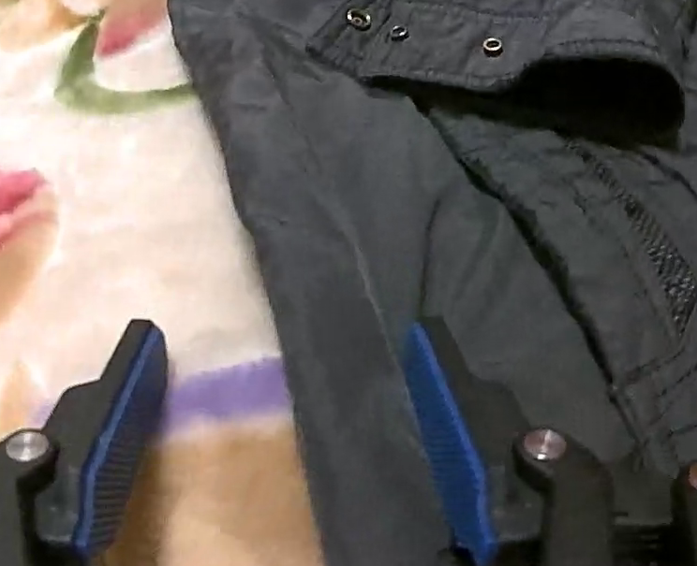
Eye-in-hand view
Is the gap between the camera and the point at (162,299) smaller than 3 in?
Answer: No
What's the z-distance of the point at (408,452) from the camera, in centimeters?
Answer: 11.3 cm
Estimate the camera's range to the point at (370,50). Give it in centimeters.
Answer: 20.0 cm
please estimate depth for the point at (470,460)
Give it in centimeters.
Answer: 8.2 cm
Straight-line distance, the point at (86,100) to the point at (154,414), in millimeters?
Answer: 152 mm
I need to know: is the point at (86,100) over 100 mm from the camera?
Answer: Yes
